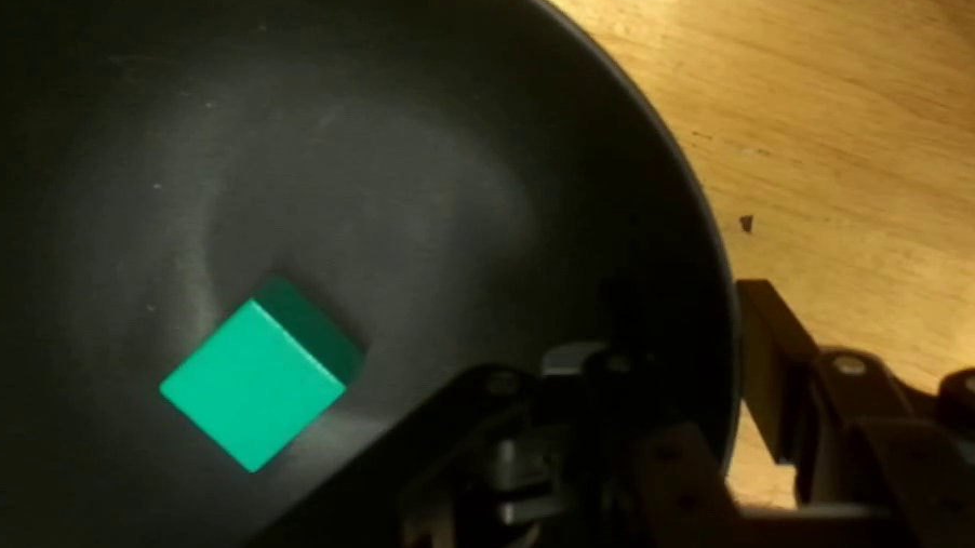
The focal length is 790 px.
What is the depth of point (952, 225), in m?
0.200
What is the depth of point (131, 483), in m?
0.183
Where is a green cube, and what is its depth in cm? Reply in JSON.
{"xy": [270, 368], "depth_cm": 18.3}
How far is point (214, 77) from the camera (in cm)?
17.2
